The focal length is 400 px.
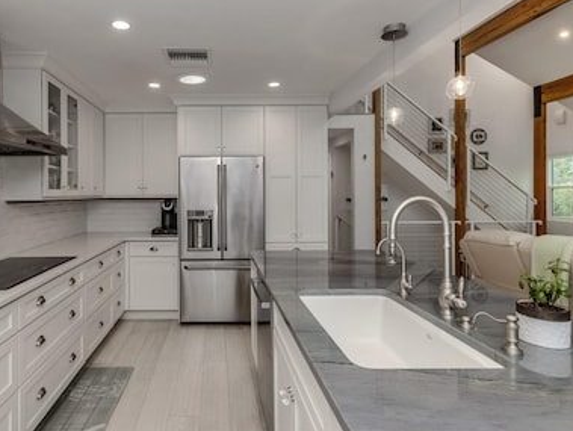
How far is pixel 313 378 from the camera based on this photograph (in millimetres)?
1218

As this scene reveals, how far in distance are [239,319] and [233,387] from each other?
1363 mm

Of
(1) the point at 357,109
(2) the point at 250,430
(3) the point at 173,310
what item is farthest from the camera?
(1) the point at 357,109

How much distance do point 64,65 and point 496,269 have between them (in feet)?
12.6

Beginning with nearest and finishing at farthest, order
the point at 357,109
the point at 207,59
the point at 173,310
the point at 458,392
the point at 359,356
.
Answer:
the point at 458,392, the point at 359,356, the point at 207,59, the point at 173,310, the point at 357,109

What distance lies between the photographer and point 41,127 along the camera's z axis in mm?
2991

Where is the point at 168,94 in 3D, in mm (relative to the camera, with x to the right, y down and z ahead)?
(-1245, -1272, 4085)

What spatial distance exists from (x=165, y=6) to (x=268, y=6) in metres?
0.58

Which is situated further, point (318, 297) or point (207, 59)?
point (207, 59)

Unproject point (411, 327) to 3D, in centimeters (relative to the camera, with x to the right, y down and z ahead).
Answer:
(50, 45, 167)

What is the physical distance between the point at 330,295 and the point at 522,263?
179cm

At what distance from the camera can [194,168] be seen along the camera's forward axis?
414 cm

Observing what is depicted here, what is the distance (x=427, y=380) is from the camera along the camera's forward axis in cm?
102

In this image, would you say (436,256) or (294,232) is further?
(436,256)

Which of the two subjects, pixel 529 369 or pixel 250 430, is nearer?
pixel 529 369

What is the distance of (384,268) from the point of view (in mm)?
2553

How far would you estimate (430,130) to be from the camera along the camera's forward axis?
7.16 metres

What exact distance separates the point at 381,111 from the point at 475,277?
10.2 ft

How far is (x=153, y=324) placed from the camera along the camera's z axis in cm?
424

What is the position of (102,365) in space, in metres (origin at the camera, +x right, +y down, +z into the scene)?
(-1.50, 1.21, 3.20)

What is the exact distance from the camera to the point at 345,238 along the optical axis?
692cm

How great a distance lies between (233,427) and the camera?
7.96 feet

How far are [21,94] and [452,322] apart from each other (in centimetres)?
327
